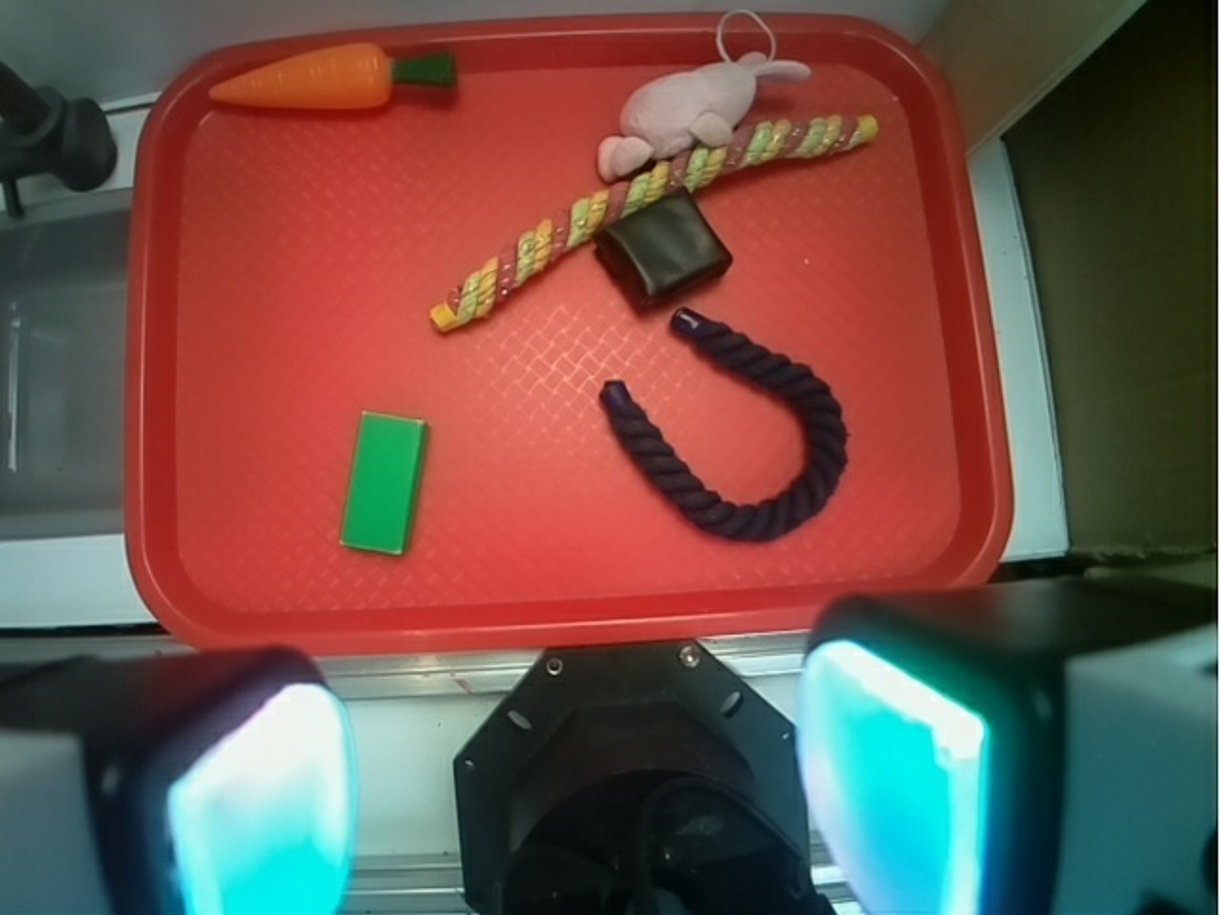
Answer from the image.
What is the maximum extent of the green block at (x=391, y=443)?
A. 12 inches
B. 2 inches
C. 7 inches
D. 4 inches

B.

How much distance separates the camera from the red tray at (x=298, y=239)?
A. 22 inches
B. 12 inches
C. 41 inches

B.

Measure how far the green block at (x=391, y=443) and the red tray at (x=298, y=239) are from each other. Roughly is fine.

5 inches

